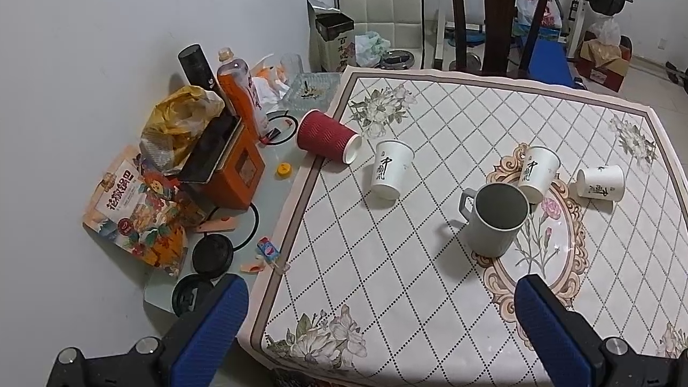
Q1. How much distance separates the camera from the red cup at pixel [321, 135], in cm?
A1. 62.1

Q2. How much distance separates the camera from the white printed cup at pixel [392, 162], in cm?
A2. 57.3

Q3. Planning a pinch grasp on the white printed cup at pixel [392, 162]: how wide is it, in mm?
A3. 61

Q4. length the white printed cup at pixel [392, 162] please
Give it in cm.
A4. 10.5

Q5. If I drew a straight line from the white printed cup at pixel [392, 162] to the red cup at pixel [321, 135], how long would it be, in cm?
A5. 15.2

